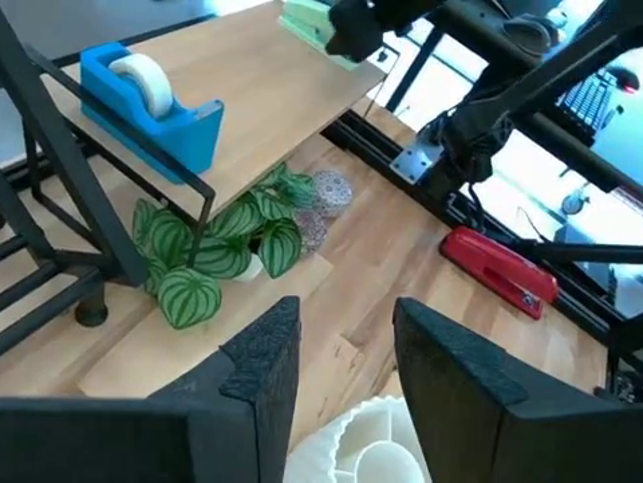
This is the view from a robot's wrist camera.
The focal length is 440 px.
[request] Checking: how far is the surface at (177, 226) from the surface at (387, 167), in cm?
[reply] About 42.7 centimeters, straight-line.
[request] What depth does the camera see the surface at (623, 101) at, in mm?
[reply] The camera is 1215 millimeters from the surface at (623, 101).
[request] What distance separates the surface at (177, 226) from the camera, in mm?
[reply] Somewhere near 390 millimeters.
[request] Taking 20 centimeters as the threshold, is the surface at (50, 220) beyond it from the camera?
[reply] Yes
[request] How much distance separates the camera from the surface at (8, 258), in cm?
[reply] The depth is 40.5 centimeters.
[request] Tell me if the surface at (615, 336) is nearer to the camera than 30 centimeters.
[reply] No
